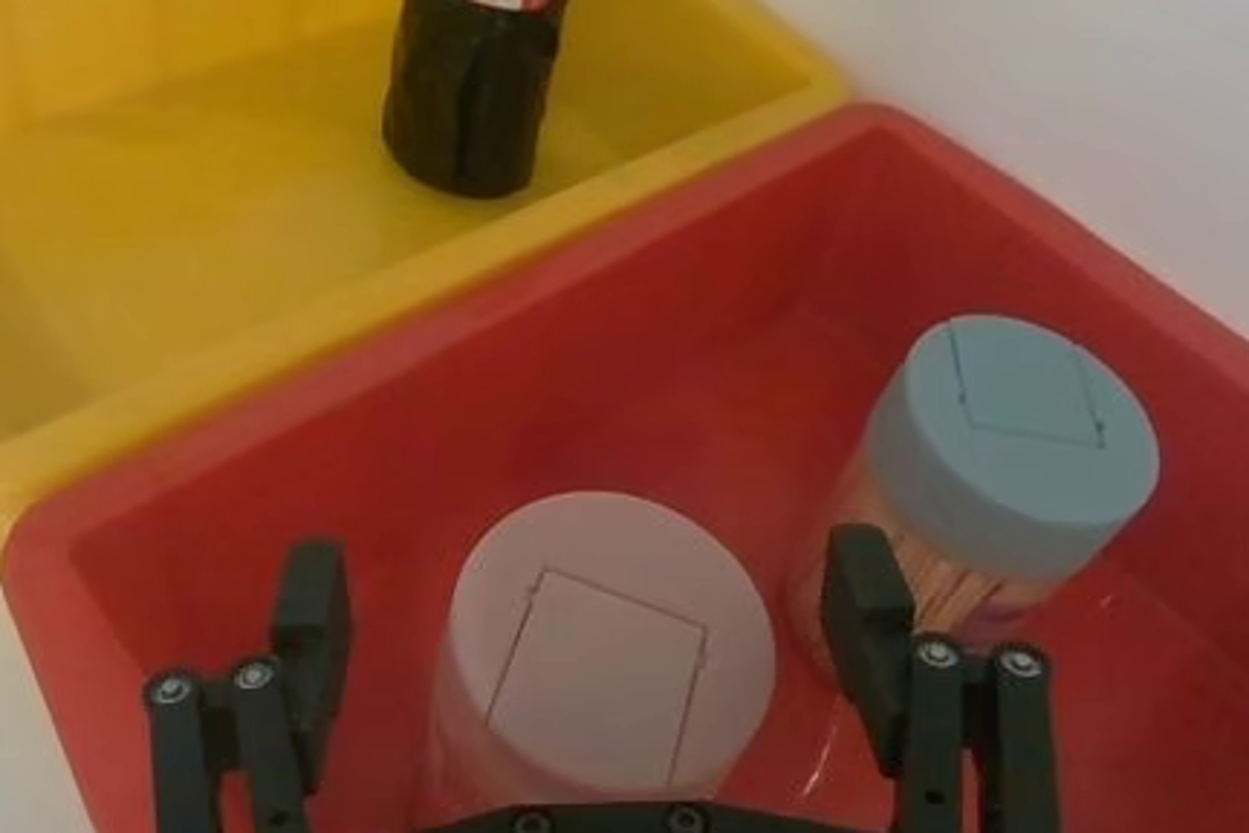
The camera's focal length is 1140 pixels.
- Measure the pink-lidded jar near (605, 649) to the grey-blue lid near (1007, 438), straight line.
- Estimated: 8.5 cm.
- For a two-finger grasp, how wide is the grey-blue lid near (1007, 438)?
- Just about 4.5 cm.
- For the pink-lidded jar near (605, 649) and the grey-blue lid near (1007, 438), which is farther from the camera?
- The grey-blue lid, it's more distant.
